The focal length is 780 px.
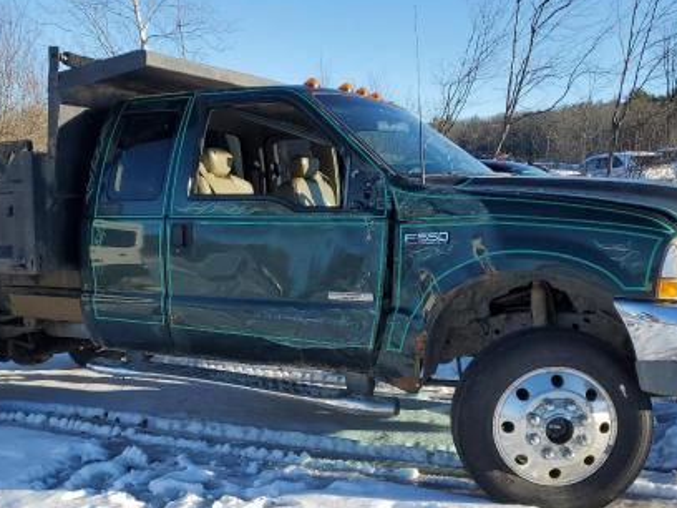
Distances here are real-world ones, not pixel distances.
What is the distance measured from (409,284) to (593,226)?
873 millimetres

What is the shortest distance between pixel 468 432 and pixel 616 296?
2.88ft

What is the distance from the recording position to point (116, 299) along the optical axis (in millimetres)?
4619

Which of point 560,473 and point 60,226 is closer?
point 560,473

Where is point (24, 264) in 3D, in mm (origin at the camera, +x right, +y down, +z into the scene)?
(-1898, 62, 4568)

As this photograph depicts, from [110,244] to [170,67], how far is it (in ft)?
3.65

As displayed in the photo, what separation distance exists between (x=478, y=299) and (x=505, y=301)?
183 mm

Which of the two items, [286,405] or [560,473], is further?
[286,405]

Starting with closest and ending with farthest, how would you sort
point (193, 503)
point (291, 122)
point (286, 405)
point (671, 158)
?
point (193, 503)
point (291, 122)
point (286, 405)
point (671, 158)

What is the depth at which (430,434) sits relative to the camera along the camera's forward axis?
4.86m

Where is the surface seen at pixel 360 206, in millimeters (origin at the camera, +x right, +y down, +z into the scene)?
(108, -234, 3938)

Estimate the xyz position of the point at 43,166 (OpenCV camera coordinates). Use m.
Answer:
(-1.79, -0.53, 4.63)

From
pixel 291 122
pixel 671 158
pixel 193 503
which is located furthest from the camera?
pixel 671 158

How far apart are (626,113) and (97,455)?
528 inches

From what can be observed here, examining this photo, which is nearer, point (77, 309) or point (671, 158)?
point (77, 309)

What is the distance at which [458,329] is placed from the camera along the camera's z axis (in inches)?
161

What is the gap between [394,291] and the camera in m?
3.89

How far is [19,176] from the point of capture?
4.57m

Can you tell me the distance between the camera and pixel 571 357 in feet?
11.5

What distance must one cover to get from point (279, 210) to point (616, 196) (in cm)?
163

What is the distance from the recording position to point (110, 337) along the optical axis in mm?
4728

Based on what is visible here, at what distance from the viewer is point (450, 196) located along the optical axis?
377 cm

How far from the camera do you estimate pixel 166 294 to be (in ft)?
14.6
